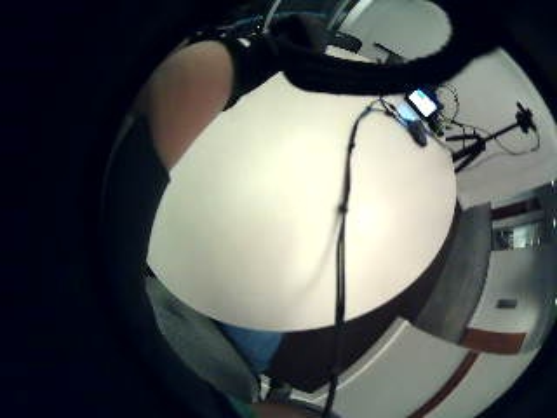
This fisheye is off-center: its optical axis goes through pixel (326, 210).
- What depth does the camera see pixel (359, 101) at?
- 29.7 cm
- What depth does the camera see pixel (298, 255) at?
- 18.2 cm
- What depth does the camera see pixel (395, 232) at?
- 23.4 cm
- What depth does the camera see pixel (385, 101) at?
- 31.7 cm
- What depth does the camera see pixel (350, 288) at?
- 19.0 cm
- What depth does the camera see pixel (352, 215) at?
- 21.7 cm
